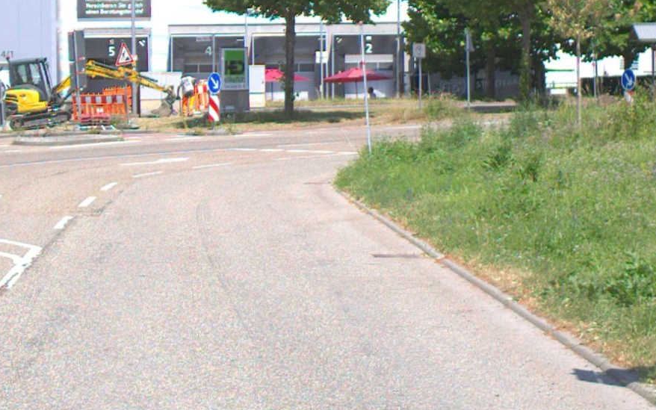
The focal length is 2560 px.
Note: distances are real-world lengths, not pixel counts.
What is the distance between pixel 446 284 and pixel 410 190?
14045 mm

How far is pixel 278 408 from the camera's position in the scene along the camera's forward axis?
12429mm

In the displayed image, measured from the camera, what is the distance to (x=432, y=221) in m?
28.5

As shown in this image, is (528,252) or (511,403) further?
(528,252)

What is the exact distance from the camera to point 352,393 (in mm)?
13073

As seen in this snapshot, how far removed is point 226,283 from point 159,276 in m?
0.95

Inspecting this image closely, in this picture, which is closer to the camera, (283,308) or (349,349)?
(349,349)

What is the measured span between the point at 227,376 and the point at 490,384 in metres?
1.40

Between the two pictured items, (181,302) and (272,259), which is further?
(272,259)

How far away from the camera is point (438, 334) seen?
16.4m

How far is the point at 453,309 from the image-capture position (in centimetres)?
1831

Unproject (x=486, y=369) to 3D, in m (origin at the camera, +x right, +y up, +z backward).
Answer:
(0.88, -0.91, -14.37)

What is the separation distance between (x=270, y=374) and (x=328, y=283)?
21.2 ft

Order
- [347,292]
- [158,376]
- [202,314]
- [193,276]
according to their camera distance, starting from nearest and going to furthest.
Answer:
[158,376]
[202,314]
[347,292]
[193,276]

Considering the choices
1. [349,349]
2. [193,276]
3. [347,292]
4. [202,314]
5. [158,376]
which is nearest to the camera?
[158,376]

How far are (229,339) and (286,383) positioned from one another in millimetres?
2474

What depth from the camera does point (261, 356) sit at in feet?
48.9

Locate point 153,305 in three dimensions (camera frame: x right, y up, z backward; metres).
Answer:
(-1.25, -0.72, -18.30)

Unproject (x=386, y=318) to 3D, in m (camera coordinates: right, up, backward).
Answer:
(0.40, -0.77, -17.54)

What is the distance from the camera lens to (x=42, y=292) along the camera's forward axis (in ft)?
63.5

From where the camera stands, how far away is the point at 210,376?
1374 centimetres

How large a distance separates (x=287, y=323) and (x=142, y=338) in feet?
4.85

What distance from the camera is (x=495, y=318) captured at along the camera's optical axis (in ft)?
58.3
